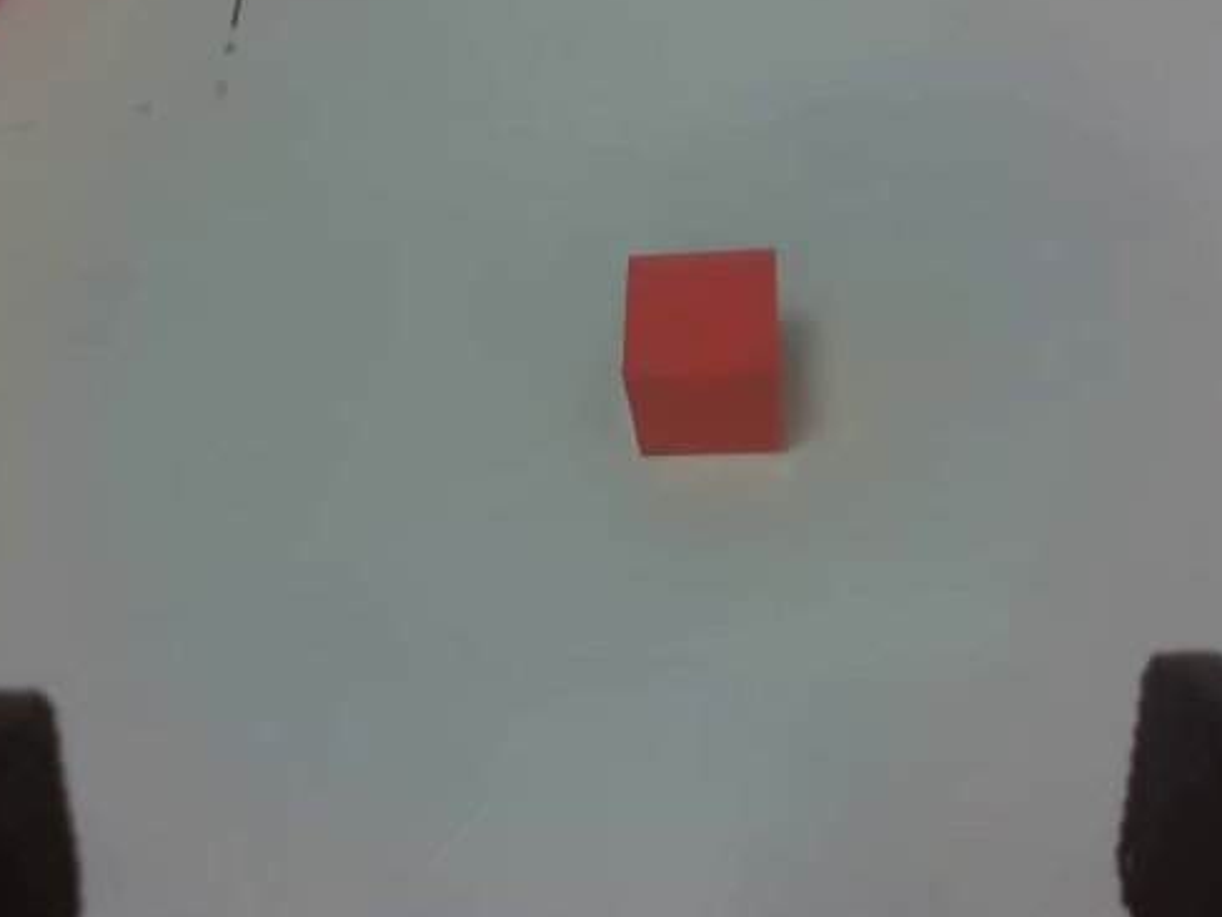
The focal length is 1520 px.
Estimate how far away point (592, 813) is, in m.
0.366
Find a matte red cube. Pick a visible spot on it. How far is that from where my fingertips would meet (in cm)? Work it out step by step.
Where the fingertips would meet: pixel (565, 742), depth ≈ 12.0 cm
Matte red cube: pixel (707, 349), depth ≈ 39.6 cm
Forward = object depth - fingertip depth = 39.6 - 12.0 = 27.6 cm
Right of the fingertips ≈ 4.3 cm
Down from the fingertips ≈ -3.3 cm
Total distance = √(forward² + right² + down²) = √(27.6² + 4.3² + (-3.3)²) = 28.1 cm
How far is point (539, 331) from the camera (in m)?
0.460
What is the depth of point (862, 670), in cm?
37.7
